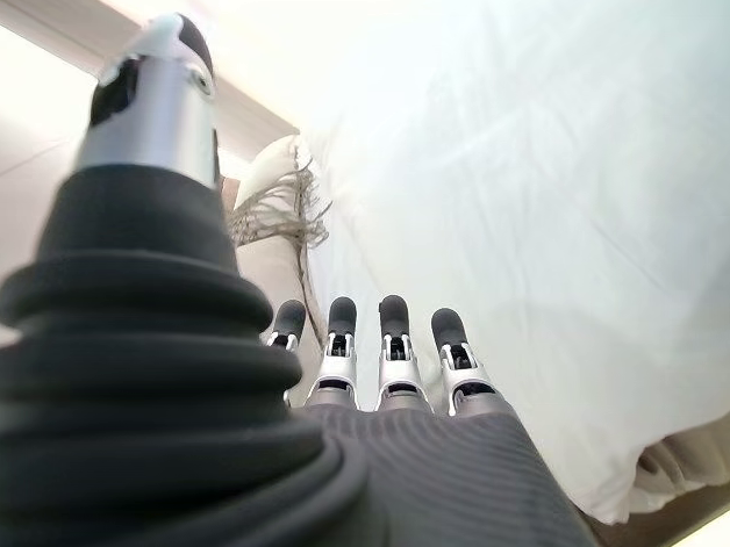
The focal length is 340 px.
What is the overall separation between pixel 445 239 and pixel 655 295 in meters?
0.244

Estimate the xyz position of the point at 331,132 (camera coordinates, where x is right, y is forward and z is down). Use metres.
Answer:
(-0.071, 0.720, -0.293)

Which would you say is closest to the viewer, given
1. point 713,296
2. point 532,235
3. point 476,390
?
point 476,390

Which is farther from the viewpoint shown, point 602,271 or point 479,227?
point 479,227

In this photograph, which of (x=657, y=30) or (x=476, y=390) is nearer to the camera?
(x=476, y=390)

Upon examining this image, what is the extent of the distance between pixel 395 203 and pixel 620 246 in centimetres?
32.4

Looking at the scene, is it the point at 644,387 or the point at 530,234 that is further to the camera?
the point at 530,234

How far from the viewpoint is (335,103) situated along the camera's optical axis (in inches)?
27.49

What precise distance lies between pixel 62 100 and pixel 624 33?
1999 mm

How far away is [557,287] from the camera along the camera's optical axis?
0.359m

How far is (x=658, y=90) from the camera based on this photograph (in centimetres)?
31.3

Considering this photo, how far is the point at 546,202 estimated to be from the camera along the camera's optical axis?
15.40 inches

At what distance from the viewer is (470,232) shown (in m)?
0.472

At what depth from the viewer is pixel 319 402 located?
0.107 metres

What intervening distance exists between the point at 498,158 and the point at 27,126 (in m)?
1.875

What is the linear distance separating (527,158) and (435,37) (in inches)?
8.96

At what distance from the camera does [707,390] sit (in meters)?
0.285

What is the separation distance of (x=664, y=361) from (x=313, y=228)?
2.630 ft

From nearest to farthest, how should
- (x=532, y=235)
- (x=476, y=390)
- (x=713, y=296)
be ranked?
(x=476, y=390) < (x=713, y=296) < (x=532, y=235)

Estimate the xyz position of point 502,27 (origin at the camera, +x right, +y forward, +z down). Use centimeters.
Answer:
(15.8, 41.4, -28.4)

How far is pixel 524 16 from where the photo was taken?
0.398m

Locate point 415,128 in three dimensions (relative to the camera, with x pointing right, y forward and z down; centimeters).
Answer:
(7.2, 51.7, -21.3)

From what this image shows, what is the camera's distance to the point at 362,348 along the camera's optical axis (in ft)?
1.908
